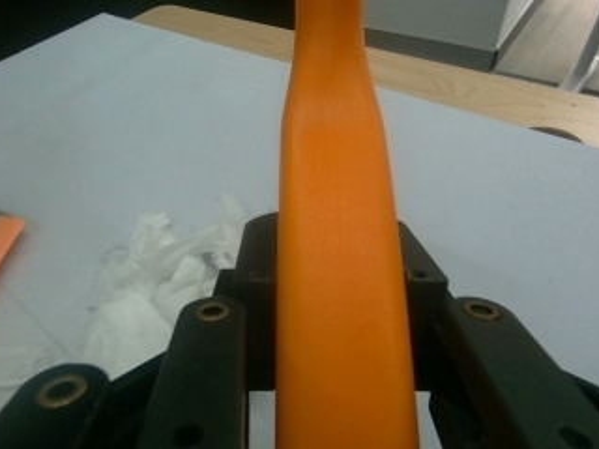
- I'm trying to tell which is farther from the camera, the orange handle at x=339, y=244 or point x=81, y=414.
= orange handle at x=339, y=244
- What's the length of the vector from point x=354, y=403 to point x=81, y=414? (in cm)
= 3.9
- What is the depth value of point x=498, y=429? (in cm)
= 5.2
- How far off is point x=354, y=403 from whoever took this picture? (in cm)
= 6.3
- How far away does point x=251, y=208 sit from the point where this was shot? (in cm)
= 26.7
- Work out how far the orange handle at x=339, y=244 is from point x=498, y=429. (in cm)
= 3.7
